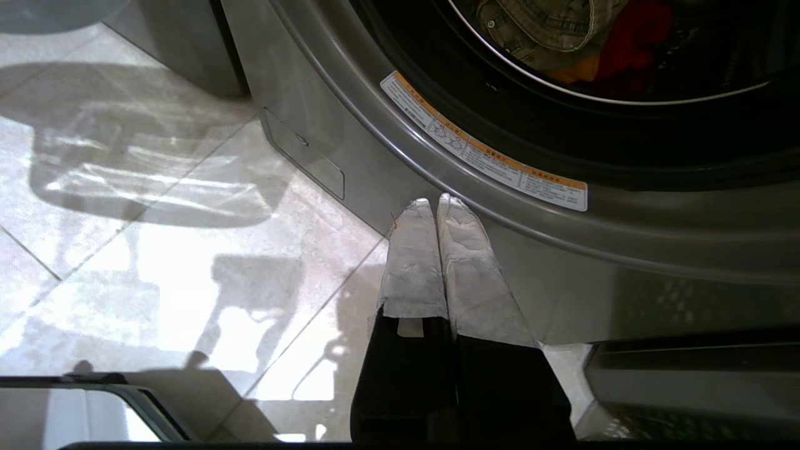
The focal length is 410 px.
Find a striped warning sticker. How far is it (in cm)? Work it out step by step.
Position in the image: (487, 150)
Edges: (381, 87), (587, 209)
Size in the image = √((587 − 381)² + (209 − 87)²) = 239 px
Real size ≈ 24.4 cm
Distance = focal length × real size ÷ size in the image = 410 × 24.4 ÷ 239 = 41.9 cm
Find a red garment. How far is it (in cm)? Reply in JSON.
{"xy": [637, 38], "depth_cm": 50.5}
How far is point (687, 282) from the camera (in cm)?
36.0
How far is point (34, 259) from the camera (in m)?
0.631
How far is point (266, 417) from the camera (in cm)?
59.9
